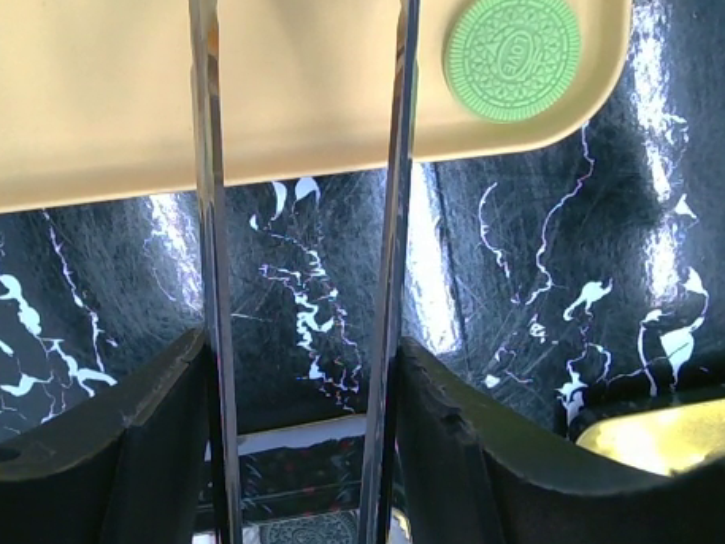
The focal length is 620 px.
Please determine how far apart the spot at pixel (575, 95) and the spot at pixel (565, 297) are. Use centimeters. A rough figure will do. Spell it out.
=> Eight centimetres
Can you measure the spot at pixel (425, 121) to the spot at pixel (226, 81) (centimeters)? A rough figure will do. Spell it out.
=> Seven centimetres
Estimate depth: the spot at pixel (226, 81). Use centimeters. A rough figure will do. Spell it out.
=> Twenty-two centimetres
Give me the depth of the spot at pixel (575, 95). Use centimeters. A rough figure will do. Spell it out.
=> Twenty-two centimetres
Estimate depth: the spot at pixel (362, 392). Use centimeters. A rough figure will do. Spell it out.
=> Twenty-seven centimetres
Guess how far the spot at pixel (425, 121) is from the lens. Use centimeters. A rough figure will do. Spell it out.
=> Twenty-three centimetres
